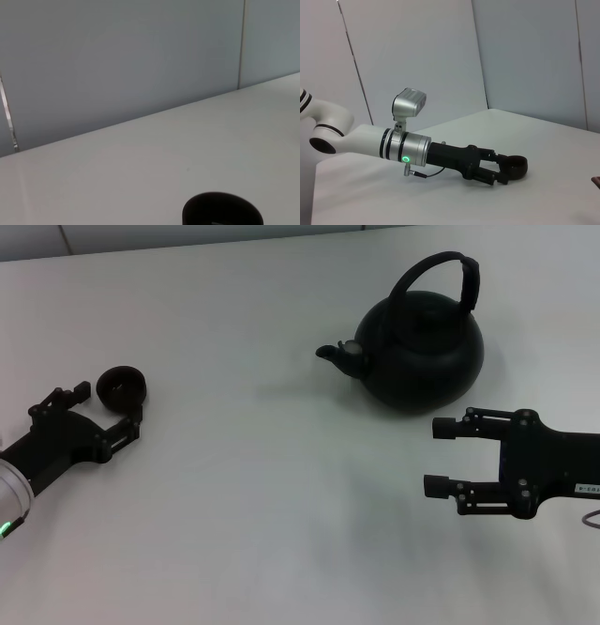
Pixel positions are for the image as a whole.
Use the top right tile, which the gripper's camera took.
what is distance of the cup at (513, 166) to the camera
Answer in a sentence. The cup at (513, 166) is at a depth of 50.8 cm.
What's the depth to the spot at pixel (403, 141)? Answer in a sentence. The range from the camera to the spot at pixel (403, 141) is 50.8 cm.
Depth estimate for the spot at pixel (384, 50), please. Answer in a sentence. In camera coordinates, the spot at pixel (384, 50) has a depth of 83.8 cm.
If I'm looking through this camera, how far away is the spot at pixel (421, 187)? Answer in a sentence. The spot at pixel (421, 187) sits 54.7 cm from the camera.
